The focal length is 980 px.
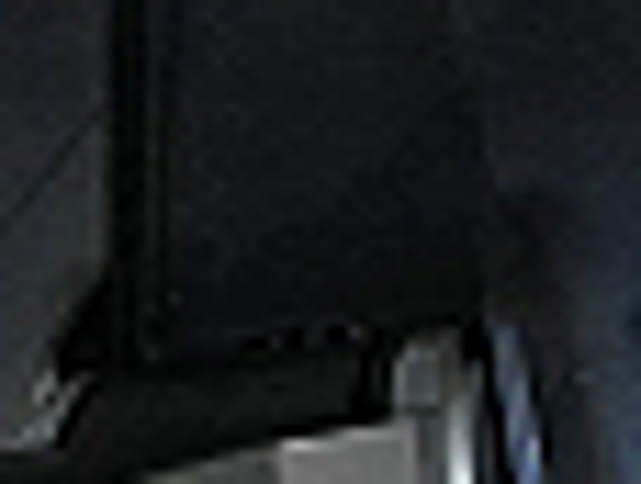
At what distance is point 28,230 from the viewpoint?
0.518m

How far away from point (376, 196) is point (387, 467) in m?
0.201

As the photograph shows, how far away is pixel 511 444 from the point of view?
0.369 m

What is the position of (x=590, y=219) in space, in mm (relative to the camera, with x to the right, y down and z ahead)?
(110, -10, 412)

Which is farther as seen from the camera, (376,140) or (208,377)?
(376,140)

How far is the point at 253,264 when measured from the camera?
49.5 cm

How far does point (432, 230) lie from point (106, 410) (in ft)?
0.571

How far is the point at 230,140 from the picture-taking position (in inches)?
20.45

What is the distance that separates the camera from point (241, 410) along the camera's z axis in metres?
0.362

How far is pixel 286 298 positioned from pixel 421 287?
2.66 inches

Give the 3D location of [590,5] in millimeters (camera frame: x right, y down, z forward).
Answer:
(116, -103, 429)

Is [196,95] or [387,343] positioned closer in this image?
[387,343]

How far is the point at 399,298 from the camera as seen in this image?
46.4cm

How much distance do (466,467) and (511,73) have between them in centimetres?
18.3

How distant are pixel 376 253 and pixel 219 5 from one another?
0.179 metres

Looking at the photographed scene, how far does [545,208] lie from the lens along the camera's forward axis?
0.419 metres

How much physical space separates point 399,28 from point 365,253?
119 mm

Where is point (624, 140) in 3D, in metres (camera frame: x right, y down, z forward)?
(0.125, -0.042, 0.413)

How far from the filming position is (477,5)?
448 millimetres

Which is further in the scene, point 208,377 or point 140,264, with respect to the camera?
point 140,264

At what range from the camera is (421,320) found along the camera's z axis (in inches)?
18.02
